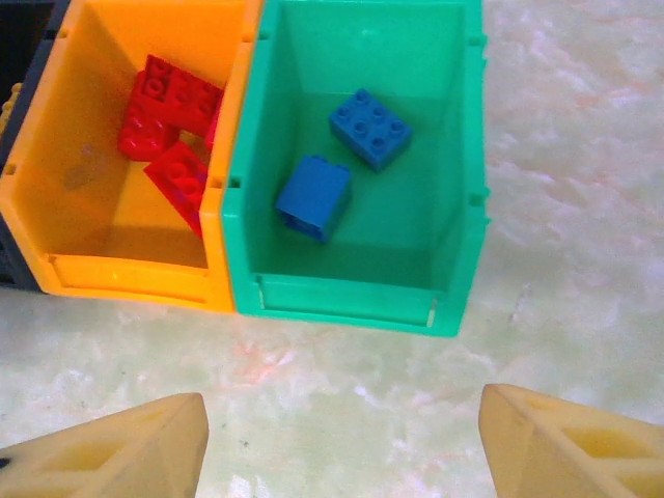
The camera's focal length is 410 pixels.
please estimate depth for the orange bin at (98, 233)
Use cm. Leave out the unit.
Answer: 26.6
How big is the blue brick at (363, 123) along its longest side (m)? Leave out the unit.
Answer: 0.049
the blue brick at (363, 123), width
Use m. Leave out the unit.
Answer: 0.033
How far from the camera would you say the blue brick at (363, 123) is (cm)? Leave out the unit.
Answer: 25.9
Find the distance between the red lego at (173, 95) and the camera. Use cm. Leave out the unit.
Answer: 26.0
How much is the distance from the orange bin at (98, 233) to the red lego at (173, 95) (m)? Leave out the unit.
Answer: 0.104
